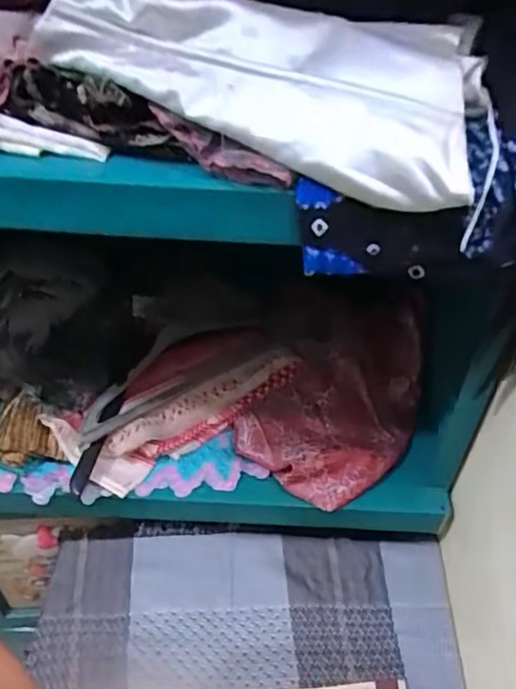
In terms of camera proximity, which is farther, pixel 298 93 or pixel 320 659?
pixel 320 659

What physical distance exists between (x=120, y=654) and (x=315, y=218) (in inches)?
20.79

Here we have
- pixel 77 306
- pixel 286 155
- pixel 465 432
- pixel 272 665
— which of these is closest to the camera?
pixel 286 155

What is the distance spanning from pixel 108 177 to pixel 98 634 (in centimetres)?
50.6

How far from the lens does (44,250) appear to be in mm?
884

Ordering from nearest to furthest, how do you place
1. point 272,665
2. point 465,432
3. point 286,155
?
point 286,155, point 272,665, point 465,432

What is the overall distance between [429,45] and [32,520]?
0.704 m

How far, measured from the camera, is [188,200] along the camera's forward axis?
0.483 m

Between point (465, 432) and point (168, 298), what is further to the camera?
point (168, 298)

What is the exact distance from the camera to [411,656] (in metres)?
0.655

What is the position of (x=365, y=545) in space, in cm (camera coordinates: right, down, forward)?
(14.2, 26.7, 76.3)

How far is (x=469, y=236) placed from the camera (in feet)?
1.505

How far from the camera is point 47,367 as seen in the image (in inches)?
31.80

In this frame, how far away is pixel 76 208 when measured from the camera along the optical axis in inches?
18.93

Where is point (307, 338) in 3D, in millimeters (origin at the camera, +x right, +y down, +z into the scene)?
(69, -5, 847)

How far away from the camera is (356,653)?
2.162 feet

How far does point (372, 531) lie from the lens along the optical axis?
2.519 ft

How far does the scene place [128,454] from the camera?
0.753 m

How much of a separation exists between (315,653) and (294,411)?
313 millimetres

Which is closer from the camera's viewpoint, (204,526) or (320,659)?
(320,659)

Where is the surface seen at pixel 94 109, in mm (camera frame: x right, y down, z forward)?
(-123, -173, 491)

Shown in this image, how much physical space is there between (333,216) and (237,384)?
405 mm

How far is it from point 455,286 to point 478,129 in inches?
9.21
